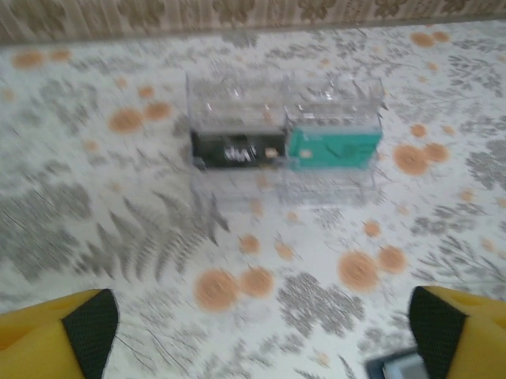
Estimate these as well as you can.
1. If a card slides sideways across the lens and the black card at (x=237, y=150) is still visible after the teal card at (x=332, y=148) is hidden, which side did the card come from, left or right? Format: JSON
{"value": "right"}
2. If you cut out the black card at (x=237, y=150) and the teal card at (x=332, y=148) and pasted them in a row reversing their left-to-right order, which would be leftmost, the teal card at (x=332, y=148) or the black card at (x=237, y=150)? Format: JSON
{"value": "the teal card"}
